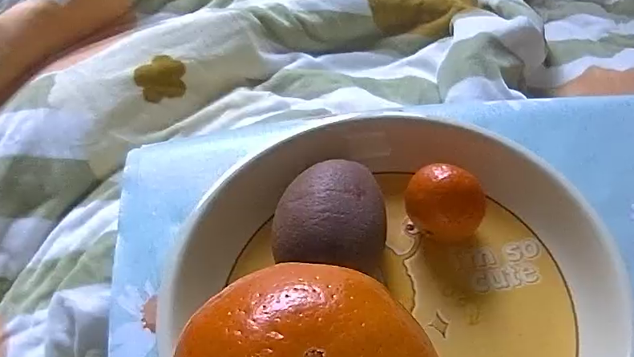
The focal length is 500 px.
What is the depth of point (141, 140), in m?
0.554
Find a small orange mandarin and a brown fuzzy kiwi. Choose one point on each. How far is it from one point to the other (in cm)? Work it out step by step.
Small orange mandarin: at (443, 202), depth ≈ 20.9 cm
Brown fuzzy kiwi: at (328, 217), depth ≈ 20.1 cm
Difference in the image plane ≈ 5.1 cm
Depth difference = 20.9 − 20.1 = 0.8 cm
Distance = √(difference in the image plane² + depth difference²) = √(5.1² + 0.8²) = 5.2 cm
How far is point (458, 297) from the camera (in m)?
0.218
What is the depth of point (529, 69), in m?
0.536
